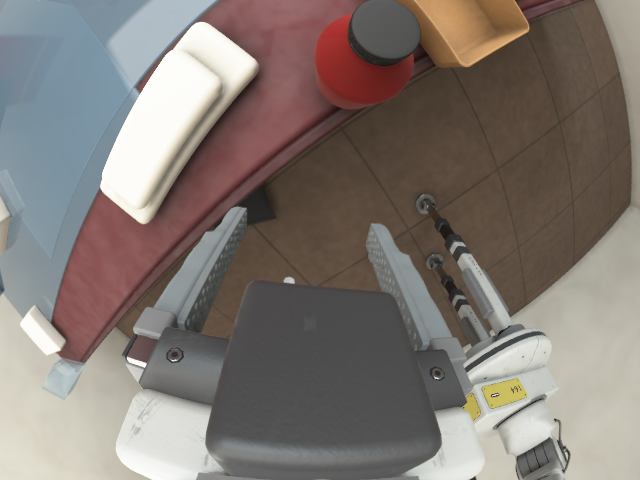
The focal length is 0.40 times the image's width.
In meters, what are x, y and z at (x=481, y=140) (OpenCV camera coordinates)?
(0.725, -0.446, 0.938)

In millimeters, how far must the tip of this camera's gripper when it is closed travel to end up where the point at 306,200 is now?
918

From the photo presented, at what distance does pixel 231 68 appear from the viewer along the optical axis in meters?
0.19

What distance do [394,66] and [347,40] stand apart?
0.03 metres

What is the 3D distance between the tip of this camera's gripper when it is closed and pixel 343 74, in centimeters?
10.0

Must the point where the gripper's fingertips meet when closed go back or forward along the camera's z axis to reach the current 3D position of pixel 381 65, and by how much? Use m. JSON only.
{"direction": "back", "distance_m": 0.062}

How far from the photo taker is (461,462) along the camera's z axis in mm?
34

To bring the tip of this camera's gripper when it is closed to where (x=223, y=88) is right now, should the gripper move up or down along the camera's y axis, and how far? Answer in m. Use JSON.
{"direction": "up", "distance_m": 0.135}

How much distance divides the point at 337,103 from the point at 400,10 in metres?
0.13

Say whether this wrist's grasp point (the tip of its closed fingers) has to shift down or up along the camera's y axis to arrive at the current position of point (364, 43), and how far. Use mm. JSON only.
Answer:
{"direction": "up", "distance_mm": 79}

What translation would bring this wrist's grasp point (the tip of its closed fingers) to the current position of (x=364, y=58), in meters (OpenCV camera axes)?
(0.030, -0.081, -0.064)

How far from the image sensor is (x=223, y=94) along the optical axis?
8.17 inches

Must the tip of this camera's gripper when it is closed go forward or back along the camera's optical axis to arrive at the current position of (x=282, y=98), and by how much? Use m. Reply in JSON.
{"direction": "forward", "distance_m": 0.071}

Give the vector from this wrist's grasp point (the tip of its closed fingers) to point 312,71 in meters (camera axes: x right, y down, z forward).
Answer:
(0.000, -0.165, 0.058)

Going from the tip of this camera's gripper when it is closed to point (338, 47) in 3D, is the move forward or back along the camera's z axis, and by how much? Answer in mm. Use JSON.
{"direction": "back", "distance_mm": 49}

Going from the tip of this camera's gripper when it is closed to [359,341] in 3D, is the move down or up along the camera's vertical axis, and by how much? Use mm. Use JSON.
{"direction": "down", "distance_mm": 25}

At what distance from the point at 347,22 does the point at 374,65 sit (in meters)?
0.04

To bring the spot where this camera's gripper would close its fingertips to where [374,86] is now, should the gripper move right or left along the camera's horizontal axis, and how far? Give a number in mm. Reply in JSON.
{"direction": "right", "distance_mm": 41}

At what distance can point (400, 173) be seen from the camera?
40.15 inches

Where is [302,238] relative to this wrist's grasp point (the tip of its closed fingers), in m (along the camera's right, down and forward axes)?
(-0.071, 0.002, 0.989)
